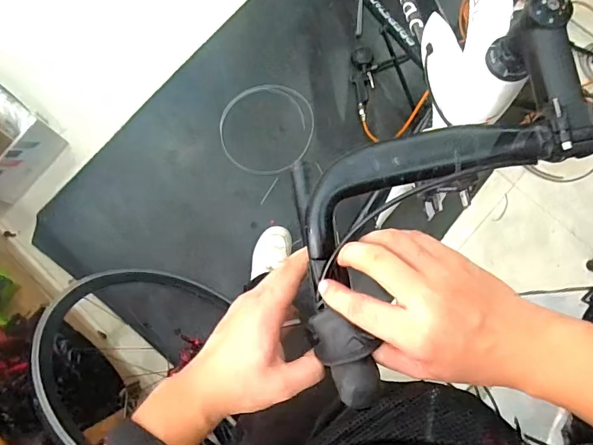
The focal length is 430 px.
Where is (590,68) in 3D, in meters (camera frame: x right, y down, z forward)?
(1.027, -0.536, 1.515)

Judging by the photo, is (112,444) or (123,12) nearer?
(112,444)

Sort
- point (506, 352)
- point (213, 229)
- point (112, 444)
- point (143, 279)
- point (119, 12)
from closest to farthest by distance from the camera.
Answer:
point (506, 352) → point (112, 444) → point (143, 279) → point (213, 229) → point (119, 12)

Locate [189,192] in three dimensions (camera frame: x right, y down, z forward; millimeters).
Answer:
(-354, -100, 1433)

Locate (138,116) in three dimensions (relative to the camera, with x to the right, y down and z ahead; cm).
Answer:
(-56.2, -37.8, 154.1)

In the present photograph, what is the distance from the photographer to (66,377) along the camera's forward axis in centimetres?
100.8

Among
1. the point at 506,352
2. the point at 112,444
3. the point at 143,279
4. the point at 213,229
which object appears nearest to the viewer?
the point at 506,352

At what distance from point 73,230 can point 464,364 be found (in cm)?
143.1

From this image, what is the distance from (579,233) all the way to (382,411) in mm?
1306

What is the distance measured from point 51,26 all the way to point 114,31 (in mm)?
221

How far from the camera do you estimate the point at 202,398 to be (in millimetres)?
333

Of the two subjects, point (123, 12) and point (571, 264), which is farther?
point (123, 12)

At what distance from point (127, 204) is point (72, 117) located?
0.381 m

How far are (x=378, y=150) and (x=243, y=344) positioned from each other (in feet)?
0.602

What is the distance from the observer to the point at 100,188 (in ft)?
4.804

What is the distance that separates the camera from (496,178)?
1.416 meters

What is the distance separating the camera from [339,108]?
1.476 m

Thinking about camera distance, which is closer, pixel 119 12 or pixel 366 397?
pixel 366 397

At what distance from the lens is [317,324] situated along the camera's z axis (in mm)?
338

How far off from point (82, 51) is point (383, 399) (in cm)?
179.3

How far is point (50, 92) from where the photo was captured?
157.9cm

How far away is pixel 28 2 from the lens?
1.599 metres

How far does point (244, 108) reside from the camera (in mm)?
1459
